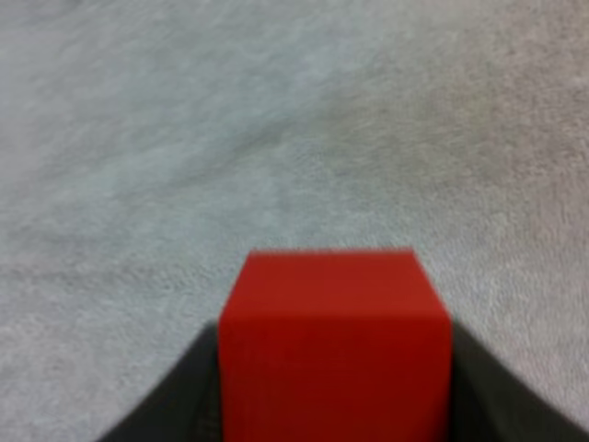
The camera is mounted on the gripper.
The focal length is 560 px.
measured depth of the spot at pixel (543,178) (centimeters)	26.0
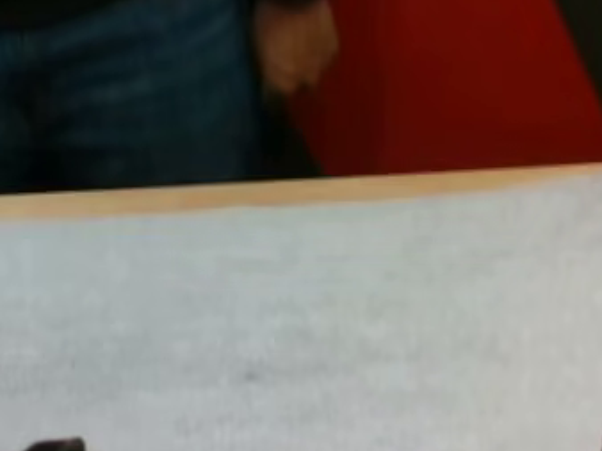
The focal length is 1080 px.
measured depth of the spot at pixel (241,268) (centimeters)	72.2
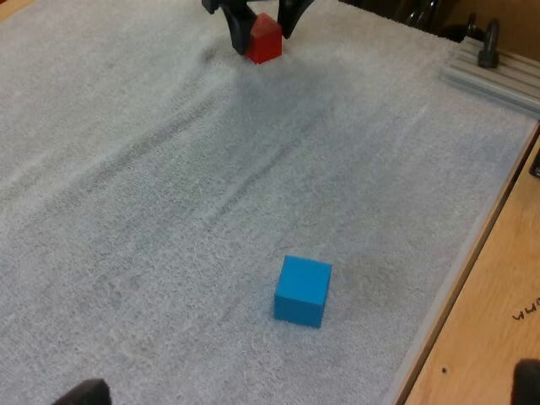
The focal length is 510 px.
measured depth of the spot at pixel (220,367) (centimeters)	30.3
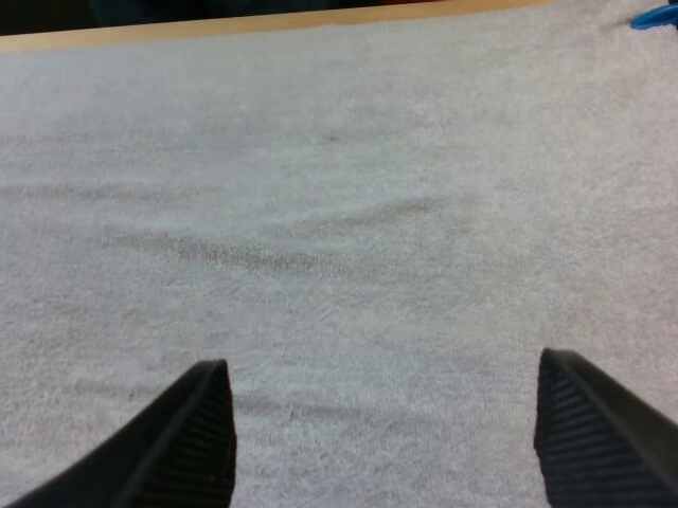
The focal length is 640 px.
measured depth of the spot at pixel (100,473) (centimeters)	7.9
